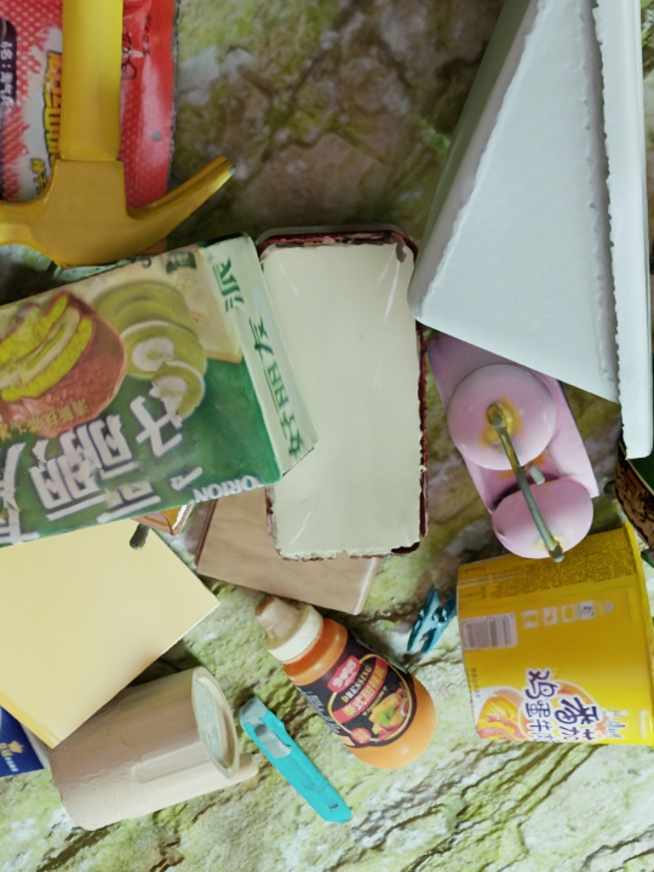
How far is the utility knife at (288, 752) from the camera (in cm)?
81.5
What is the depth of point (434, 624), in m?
0.736
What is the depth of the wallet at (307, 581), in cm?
69.2
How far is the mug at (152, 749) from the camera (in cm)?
76.2
